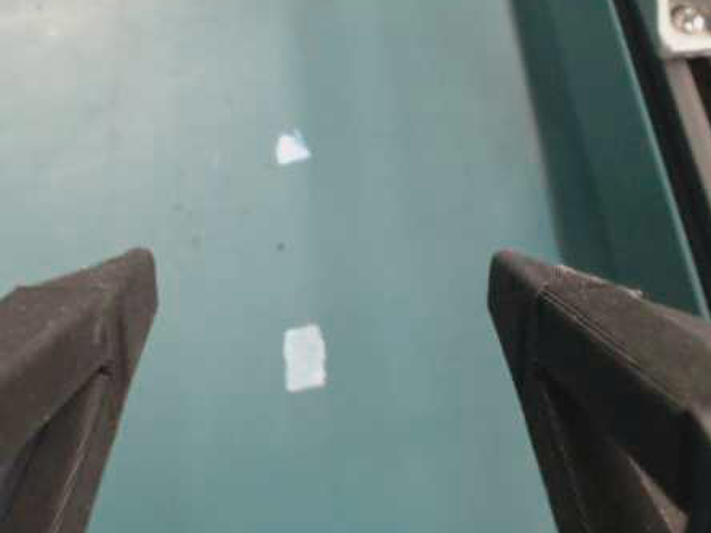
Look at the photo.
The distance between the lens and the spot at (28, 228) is 28.8 cm.
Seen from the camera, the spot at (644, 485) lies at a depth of 13.1 cm.
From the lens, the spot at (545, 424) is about 14.1 cm away.
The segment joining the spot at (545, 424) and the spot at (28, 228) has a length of 19.2 cm.
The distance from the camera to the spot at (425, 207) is 29.0 cm.
